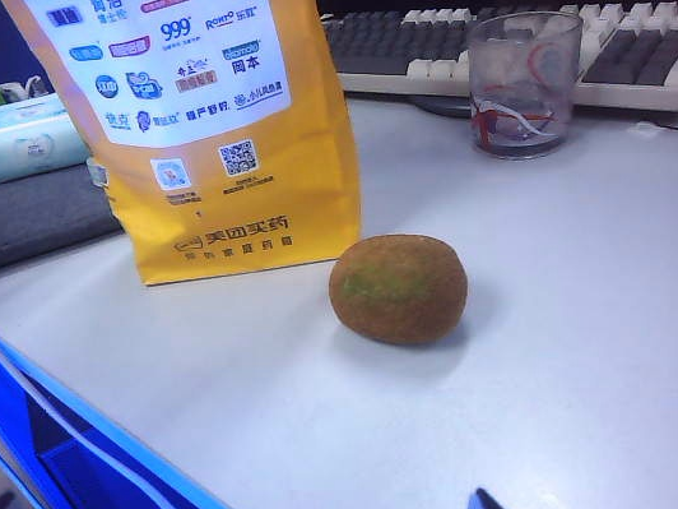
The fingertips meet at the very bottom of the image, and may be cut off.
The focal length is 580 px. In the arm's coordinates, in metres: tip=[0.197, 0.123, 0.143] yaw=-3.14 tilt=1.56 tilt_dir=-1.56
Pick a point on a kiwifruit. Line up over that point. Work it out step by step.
Kiwifruit: pixel (400, 288)
Spot straight below the gripper: below the image
Gap right in the image ≈ 0.039 m
Gap up in the image ≈ 0.174 m
Image right, in the arm's axes = (cos(yaw), sin(yaw)) = (cos(-3.14), sin(-3.14)) = (-1.000, -0.002)
Image up, in the arm's axes = (-sin(yaw), cos(yaw)) = (0.002, -1.000)
Move = gap right · image right + gap up · image up = 0.039 · (-1.000, -0.002) + 0.174 · (0.002, -1.000) = (-0.039, -0.174) m
Target = tip + move = (0.197, 0.123) + (-0.039, -0.174) = (0.158, -0.051) m
Length of the move = √((-0.039)² + (-0.174)²) = 0.178 m
Lined up before moving (within 0.02 m)? 0.178 ≥ 0.02, so no
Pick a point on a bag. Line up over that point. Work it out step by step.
Bag: pixel (193, 111)
Spot straight below the gripper: below the image
Gap right in the image ≈ -0.055 m
Gap up in the image ≈ 0.242 m
Image right, in the arm's axes = (cos(yaw), sin(yaw)) = (cos(-3.14), sin(-3.14)) = (-1.000, -0.002)
Image up, in the arm's axes = (-sin(yaw), cos(yaw)) = (0.002, -1.000)
Move = gap right · image right + gap up · image up = -0.055 · (-1.000, -0.002) + 0.242 · (0.002, -1.000) = (0.055, -0.242) m
Target = tip + move = (0.197, 0.123) + (0.055, -0.242) = (0.252, -0.119) m
Length of the move = √(0.055² + (-0.242)²) = 0.248 m
Lined up before moving (within 0.02 m)? 0.248 ≥ 0.02, so no
